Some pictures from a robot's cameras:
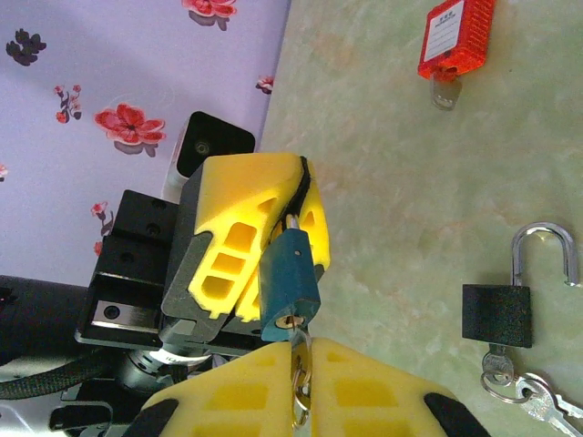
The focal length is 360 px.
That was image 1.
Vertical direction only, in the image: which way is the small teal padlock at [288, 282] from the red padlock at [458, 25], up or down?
down

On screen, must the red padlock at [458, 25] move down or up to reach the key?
down

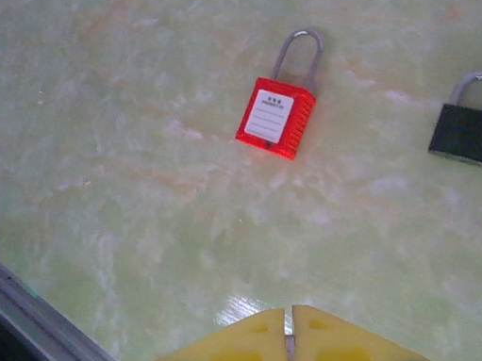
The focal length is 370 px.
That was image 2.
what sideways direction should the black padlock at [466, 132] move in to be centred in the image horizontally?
left

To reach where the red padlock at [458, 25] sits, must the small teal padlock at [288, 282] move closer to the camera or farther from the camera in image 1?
farther

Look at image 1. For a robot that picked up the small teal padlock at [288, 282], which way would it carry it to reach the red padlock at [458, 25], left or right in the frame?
right

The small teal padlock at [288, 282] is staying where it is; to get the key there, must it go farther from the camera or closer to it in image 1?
closer

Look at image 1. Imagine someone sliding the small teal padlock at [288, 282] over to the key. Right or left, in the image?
right

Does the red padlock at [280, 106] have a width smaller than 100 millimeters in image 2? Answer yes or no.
yes

